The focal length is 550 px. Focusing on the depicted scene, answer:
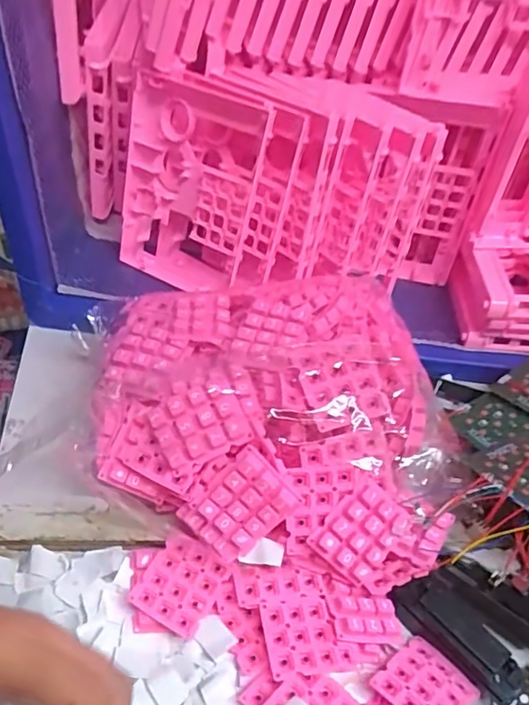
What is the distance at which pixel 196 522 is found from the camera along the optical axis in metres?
0.35

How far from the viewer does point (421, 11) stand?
501 millimetres

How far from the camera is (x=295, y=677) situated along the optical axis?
0.31 m

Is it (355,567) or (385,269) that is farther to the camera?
(385,269)

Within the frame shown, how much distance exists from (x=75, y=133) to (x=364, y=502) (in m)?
0.44

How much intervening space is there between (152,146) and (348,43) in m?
0.18

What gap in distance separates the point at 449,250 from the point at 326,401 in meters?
0.30

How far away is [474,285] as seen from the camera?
595mm

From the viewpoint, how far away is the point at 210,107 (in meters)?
0.51

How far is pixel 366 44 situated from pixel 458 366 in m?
0.28

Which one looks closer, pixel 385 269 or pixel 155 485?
pixel 155 485

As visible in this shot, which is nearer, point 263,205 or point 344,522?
point 344,522

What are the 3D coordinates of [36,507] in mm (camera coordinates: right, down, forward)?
(-167, 117, 375)

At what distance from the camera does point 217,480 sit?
0.34 m

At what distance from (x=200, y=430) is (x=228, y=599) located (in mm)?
117

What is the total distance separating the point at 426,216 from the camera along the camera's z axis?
58.5cm

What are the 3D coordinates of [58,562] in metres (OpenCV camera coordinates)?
(-0.147, 0.152, 0.357)

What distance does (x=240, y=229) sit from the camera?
52.6 centimetres

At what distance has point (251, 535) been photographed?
0.34 metres

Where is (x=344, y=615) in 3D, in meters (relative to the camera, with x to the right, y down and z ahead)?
(0.052, 0.174, 0.334)

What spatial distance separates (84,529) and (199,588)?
0.10 m
